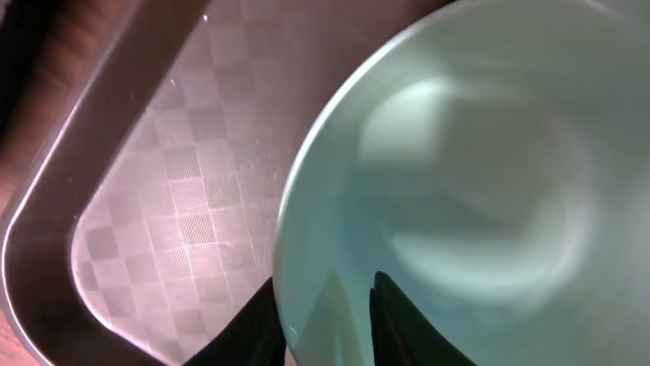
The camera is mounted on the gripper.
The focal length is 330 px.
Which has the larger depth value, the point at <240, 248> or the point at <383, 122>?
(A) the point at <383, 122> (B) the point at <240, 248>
B
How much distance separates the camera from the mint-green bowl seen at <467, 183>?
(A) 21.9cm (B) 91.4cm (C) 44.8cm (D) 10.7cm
D
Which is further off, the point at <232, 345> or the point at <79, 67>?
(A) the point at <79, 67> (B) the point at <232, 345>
A
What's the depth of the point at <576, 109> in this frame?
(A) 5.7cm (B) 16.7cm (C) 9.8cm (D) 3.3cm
C
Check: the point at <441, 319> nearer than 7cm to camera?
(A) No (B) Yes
A
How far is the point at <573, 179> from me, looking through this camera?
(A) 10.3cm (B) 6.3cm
A
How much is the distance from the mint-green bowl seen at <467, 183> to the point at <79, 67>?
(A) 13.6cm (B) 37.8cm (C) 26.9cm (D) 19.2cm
A
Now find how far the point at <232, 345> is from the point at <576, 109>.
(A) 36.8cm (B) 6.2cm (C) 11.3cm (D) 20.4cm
C
